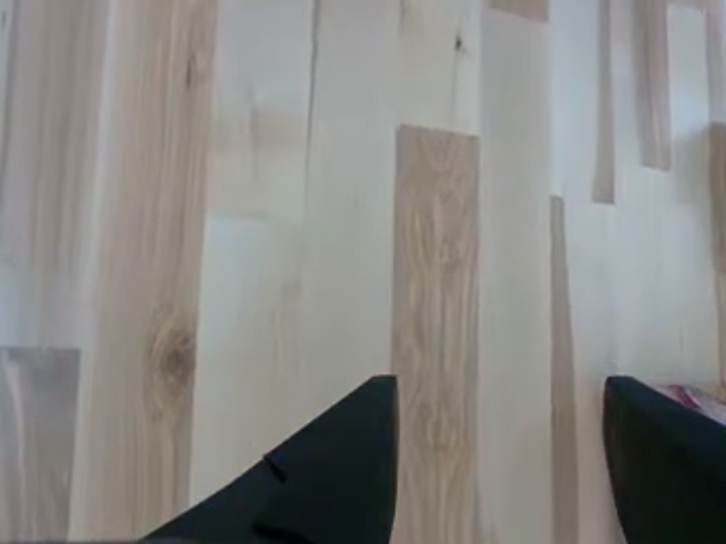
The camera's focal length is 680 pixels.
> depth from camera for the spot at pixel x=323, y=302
316 mm.
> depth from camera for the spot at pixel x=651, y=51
404 mm.
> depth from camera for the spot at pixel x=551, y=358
350 mm.
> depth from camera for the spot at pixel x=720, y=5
429 mm.
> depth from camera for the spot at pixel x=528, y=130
366 mm.
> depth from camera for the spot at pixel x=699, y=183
402 mm.
